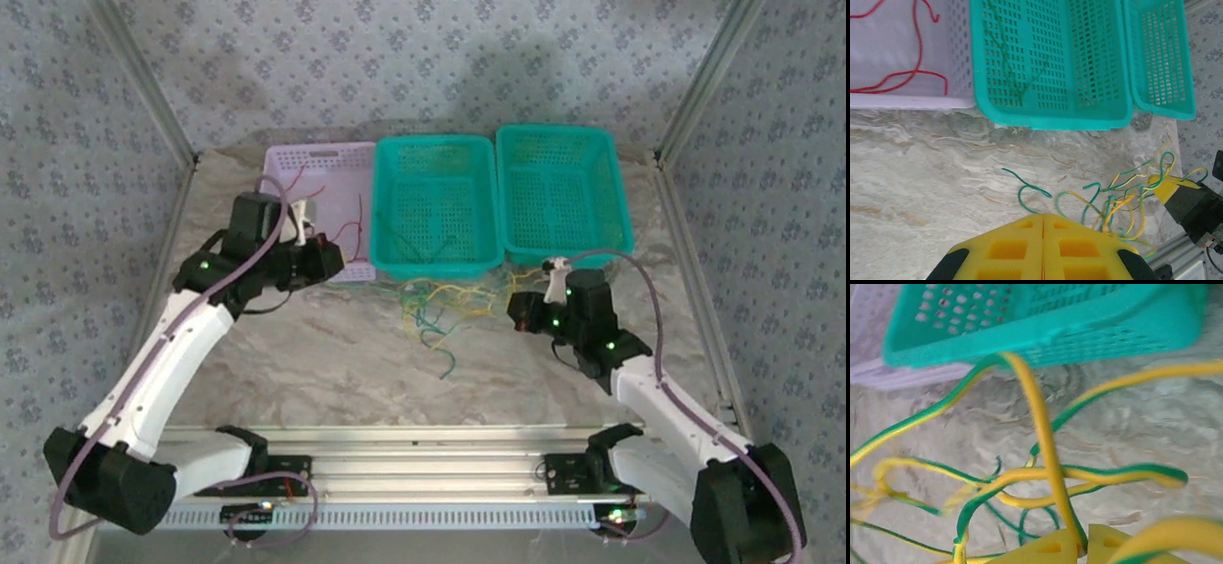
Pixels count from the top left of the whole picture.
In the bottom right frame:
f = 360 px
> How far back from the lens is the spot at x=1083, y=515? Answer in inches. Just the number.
9.7
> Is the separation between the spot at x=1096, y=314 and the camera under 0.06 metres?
No.
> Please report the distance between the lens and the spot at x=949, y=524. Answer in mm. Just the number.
353
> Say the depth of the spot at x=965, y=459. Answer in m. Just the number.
0.365
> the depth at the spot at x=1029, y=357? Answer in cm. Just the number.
26.8
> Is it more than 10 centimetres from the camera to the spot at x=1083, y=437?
Yes.
